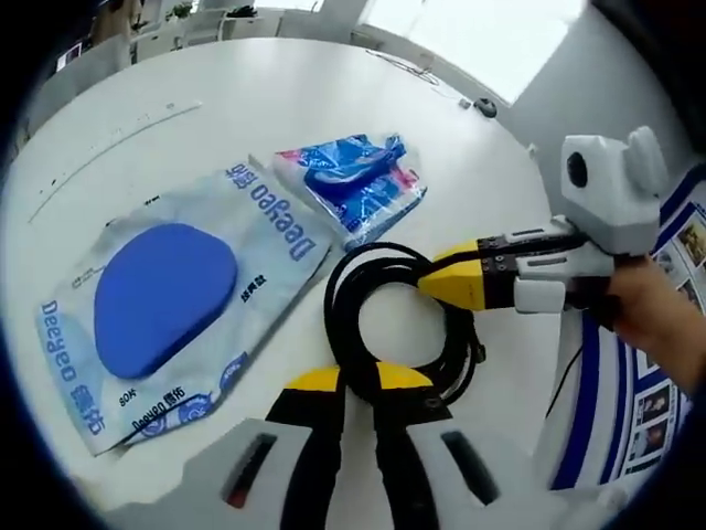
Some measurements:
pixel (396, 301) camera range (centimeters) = 16
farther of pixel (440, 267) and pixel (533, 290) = pixel (440, 267)
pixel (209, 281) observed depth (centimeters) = 11
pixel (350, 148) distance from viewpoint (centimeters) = 22
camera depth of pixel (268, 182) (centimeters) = 14
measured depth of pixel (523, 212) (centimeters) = 38
